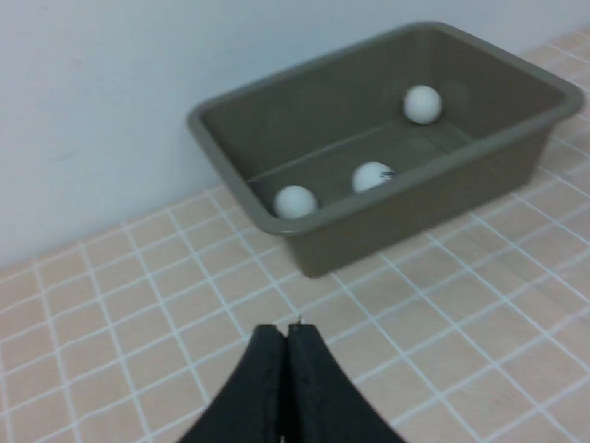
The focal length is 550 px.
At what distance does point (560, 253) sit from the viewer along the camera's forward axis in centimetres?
49.4

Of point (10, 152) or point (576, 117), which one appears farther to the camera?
point (576, 117)

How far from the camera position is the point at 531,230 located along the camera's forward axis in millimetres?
521

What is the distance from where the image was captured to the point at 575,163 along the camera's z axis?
59.4cm

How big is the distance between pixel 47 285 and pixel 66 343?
0.289 ft

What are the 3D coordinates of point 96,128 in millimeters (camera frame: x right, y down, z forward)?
(-186, -87, 516)

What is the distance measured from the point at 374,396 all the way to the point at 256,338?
1.044 ft

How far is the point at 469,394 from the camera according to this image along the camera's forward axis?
0.394 metres

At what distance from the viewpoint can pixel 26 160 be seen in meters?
0.503

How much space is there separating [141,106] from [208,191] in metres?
0.131

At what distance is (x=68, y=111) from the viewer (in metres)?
0.496

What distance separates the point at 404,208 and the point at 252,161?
185mm

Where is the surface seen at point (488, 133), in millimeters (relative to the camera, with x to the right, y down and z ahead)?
(200, -90, 585)

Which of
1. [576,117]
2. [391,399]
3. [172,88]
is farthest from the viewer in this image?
[576,117]

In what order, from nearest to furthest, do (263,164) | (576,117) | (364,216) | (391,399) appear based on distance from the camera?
(391,399) → (364,216) → (263,164) → (576,117)

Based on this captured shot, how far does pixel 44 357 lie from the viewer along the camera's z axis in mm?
467

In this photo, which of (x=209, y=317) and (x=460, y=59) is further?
(x=460, y=59)

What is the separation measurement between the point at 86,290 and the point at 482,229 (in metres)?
0.380

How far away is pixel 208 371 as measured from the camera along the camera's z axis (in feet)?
1.430

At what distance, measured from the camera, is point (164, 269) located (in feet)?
1.759

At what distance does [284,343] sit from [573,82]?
74.9cm

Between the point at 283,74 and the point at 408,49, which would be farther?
the point at 408,49

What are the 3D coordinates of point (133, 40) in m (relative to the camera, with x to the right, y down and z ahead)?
(-0.142, -0.159, 0.486)
